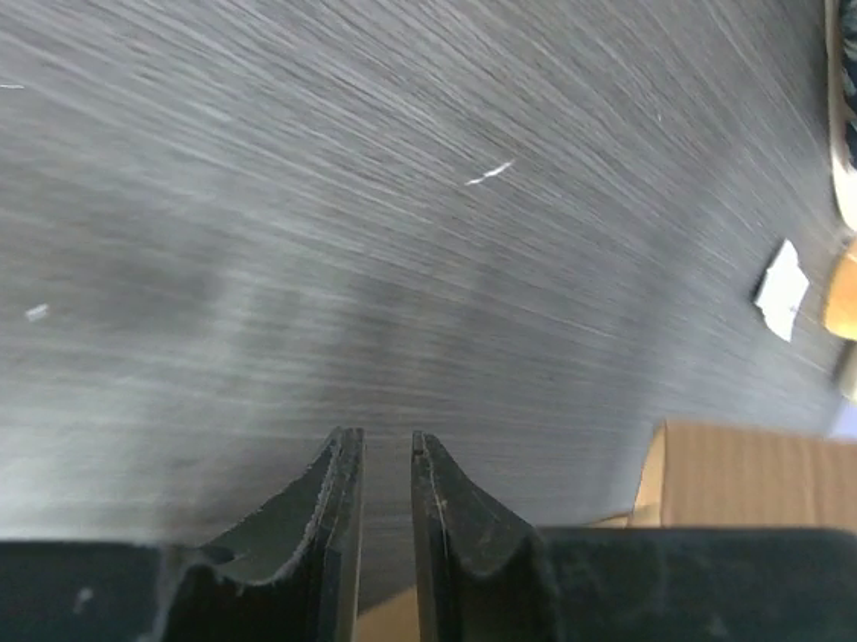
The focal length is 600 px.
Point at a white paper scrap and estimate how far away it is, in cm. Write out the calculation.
Position in the image: (784, 285)
Edges: (770, 327), (795, 249)
Span in the image = sqrt((795 - 770)^2 + (327 - 249)^2) = 82 px
Real span ≈ 5.8 cm
Depth = focal length * real span / span in the image = 600 * 5.8 / 82 = 42.4 cm
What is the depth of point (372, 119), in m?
0.188
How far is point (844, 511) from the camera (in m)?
0.140
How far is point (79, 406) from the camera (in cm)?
16.2
